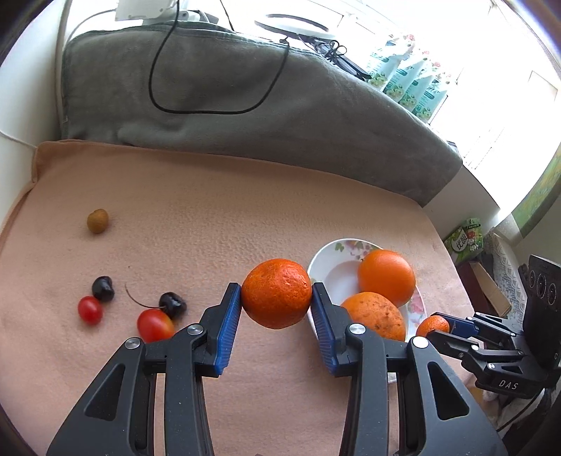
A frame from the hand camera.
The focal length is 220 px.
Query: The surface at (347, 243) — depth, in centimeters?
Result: 25.8 centimeters.
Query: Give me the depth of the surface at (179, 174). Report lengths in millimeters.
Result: 268 millimeters.
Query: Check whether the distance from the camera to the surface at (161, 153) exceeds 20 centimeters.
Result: Yes.
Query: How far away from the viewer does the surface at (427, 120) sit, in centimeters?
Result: 44.9 centimeters.
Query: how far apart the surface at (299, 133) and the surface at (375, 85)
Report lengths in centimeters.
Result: 31.9 centimeters.
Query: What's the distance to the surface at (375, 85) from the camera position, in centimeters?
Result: 39.4 centimeters.
